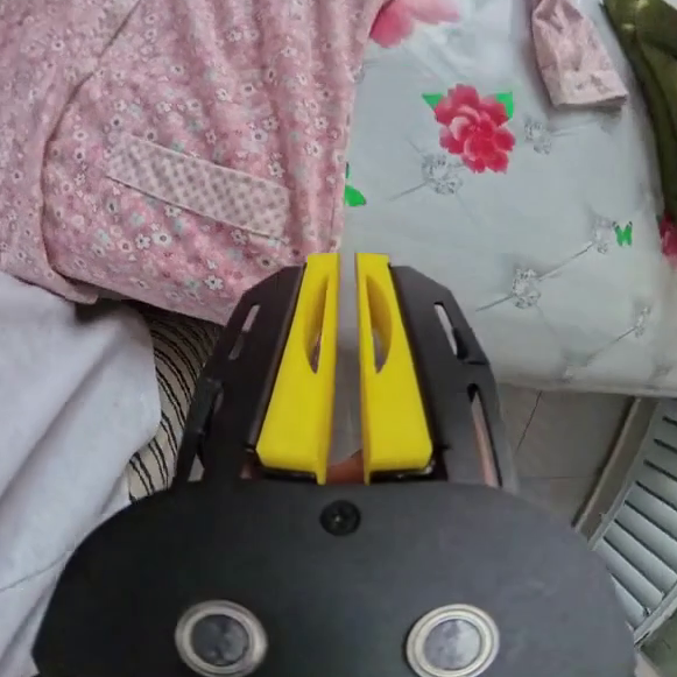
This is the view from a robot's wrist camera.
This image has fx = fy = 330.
Q1. Based on this photo, what's the distance between point (x=424, y=108) and point (x=526, y=152) (centimeters)? Roughly is fine.
A1. About 10 centimeters.

Q2. camera to point (x=233, y=7) distance pls
Report lengths in centimeters. Roughly is fine.
A2. About 16 centimeters.

Q3. What is the depth value of point (x=192, y=272) (centimeters)? Roughly is fine.
A3. About 22 centimeters.

Q4. Given point (x=424, y=108) and point (x=496, y=282), return the one closer to the camera.
A4. Point (x=424, y=108).

Q5. For this image, determine the depth of point (x=526, y=152). Report lengths in centimeters. Roughly is fine.
A5. About 23 centimeters.

